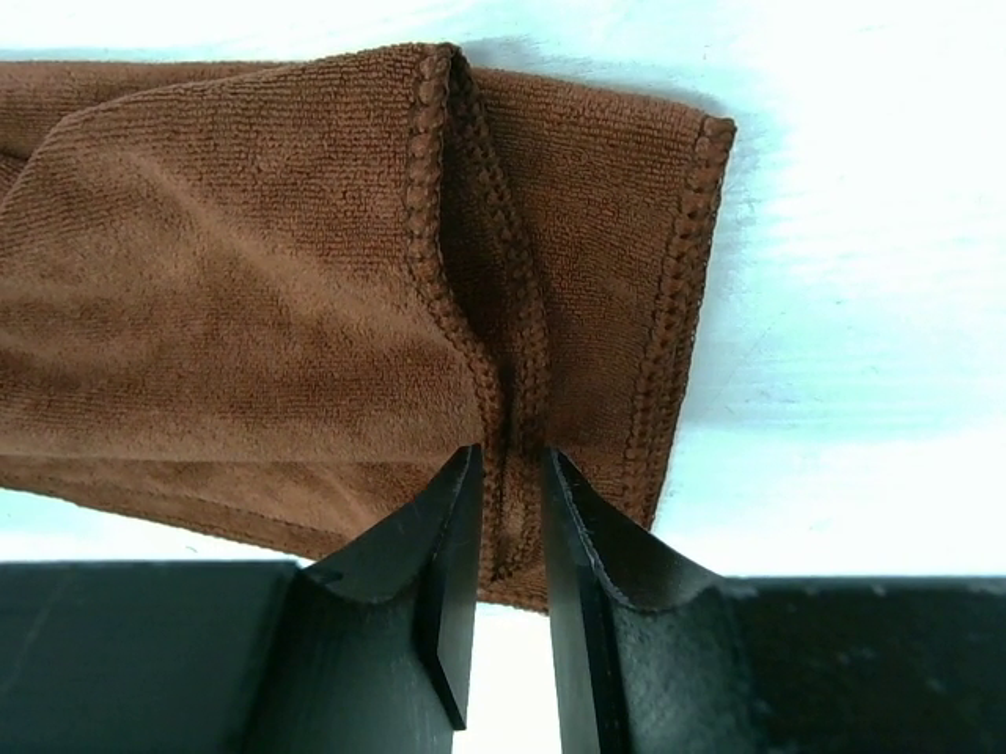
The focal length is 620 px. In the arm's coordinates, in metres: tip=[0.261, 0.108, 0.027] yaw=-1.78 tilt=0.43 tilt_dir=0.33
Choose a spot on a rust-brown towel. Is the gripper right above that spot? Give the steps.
Rust-brown towel: pixel (291, 281)
Going straight down, the gripper lands at: (511, 456)
Gap right in the image ~ -0.048 m
Gap up in the image ~ 0.043 m
Image right, in the arm's axes = (cos(yaw), sin(yaw)) = (cos(-1.78), sin(-1.78)) = (-0.208, -0.978)
Image up, in the arm's axes = (-sin(yaw), cos(yaw)) = (0.978, -0.208)
Move = gap right * image right + gap up * image up = -0.048 * (-0.208, -0.978) + 0.043 * (0.978, -0.208) = (0.052, 0.038) m
Goal = tip + move = (0.261, 0.108) + (0.052, 0.038) = (0.313, 0.146) m
Length of the move = sqrt(0.052**2 + 0.038**2) = 0.064 m
Lined up (within 0.02 m)? 0.064 >= 0.02, so no
